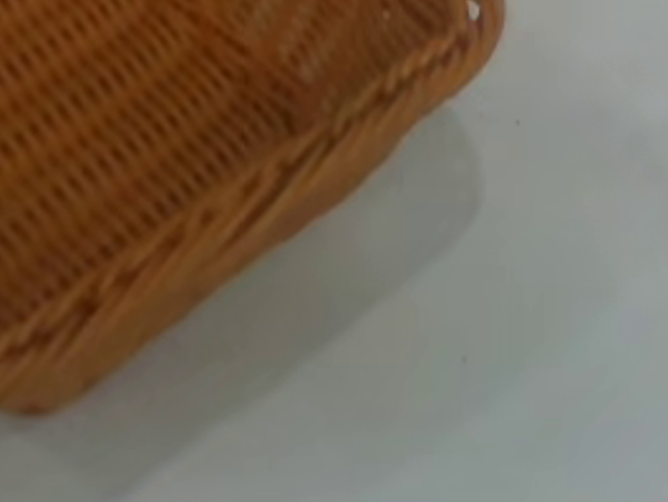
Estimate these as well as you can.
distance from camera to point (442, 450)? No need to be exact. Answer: 0.44 m
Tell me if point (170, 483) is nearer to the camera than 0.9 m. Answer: yes
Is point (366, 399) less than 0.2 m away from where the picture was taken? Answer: no
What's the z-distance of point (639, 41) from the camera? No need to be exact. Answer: 0.52 m
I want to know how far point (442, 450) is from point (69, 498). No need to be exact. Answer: 0.11 m
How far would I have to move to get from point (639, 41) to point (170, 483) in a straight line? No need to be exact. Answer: 0.22 m
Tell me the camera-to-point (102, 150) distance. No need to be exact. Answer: 0.47 m
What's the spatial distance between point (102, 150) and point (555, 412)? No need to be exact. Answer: 0.16 m
